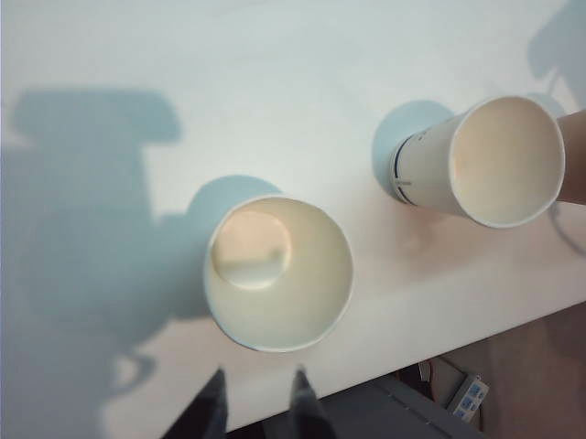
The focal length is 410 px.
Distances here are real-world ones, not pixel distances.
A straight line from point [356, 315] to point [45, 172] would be 21.4 cm long.
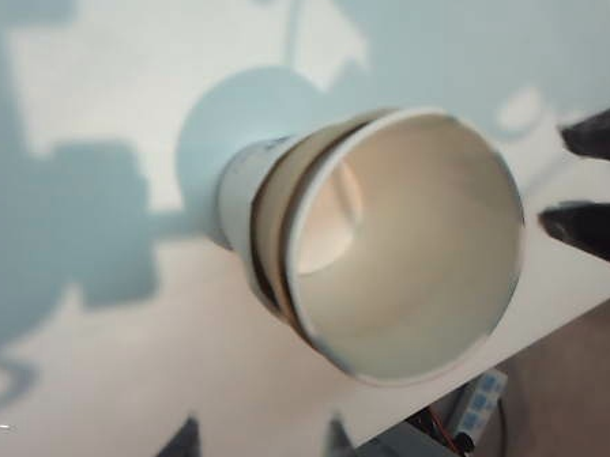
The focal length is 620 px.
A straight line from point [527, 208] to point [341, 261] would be 14.1 cm long.
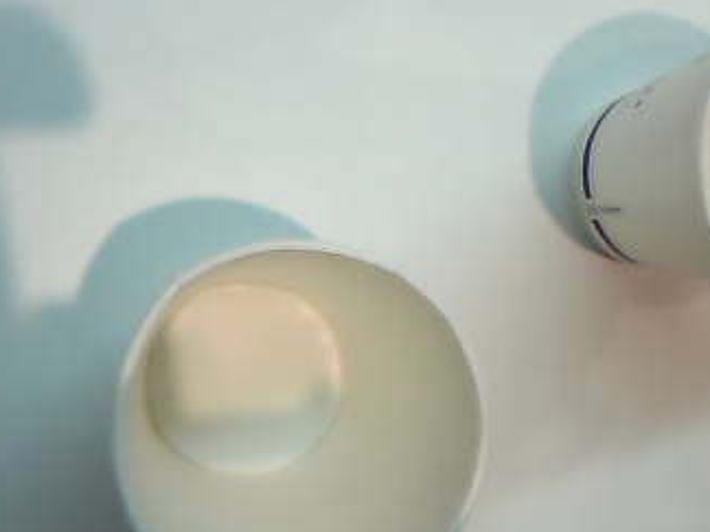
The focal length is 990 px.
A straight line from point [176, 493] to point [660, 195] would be 13.4 cm long.
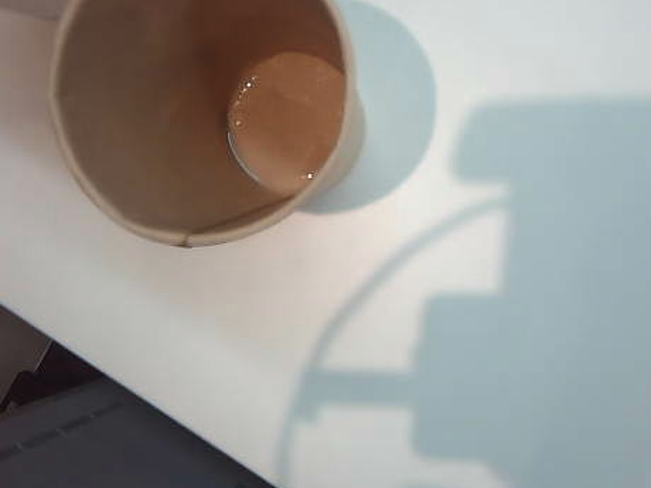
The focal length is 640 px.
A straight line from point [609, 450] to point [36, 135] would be 25.4 cm long.
